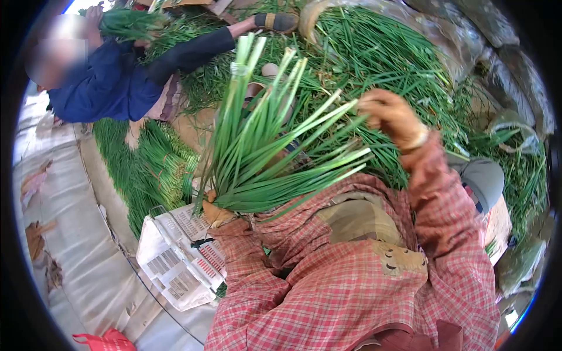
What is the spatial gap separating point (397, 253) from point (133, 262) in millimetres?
1605

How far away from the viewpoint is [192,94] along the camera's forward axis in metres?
0.746

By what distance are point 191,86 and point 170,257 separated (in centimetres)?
108.6

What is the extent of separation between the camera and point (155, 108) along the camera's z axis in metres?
0.633

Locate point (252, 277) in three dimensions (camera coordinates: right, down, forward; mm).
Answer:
(-66, 190, 294)

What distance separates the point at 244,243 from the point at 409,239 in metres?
0.347

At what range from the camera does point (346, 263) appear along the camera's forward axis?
216 millimetres

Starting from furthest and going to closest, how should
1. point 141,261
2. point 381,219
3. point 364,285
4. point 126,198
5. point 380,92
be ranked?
point 126,198
point 141,261
point 381,219
point 380,92
point 364,285

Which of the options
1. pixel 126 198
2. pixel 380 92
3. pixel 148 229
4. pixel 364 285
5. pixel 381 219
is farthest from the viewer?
pixel 126 198

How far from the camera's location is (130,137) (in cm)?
97.6

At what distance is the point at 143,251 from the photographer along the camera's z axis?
719 millimetres

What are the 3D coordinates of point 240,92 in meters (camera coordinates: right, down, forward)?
(-0.065, -0.116, 0.225)

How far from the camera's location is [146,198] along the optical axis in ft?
2.960

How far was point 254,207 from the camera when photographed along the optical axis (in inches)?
13.31

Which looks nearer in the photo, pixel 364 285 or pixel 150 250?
pixel 364 285

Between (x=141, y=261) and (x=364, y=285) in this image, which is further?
(x=141, y=261)

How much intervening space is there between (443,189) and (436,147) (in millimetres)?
66

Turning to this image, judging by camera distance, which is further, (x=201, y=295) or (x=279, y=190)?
(x=201, y=295)

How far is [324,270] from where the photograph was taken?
0.228 m

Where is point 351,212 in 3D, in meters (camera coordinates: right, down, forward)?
(0.121, 0.068, 0.320)

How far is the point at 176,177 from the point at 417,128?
909 millimetres

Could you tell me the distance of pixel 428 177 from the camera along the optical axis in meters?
0.219

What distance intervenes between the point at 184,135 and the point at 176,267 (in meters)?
0.938
